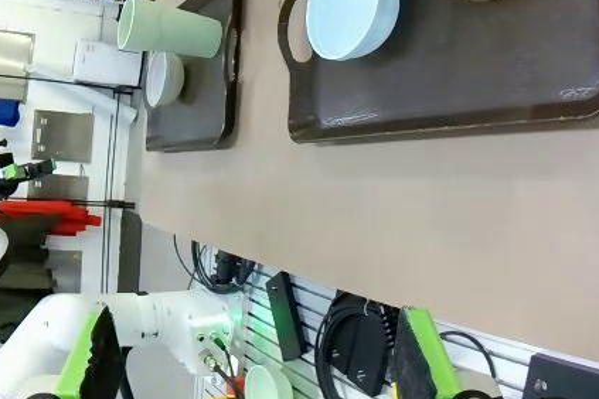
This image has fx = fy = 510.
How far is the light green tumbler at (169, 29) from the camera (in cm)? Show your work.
Real size ≈ 7.3 cm
Edge pixels: (166, 52), (174, 7)
Apparent size = sqrt((174 - 166)^2 + (52 - 7)^2) = 46 px
Distance = focal length * real size / apparent size = 510 * 7.3 / 46 = 80.9 cm
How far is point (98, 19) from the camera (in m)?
4.328
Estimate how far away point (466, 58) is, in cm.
40.1
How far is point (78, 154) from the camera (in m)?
4.344
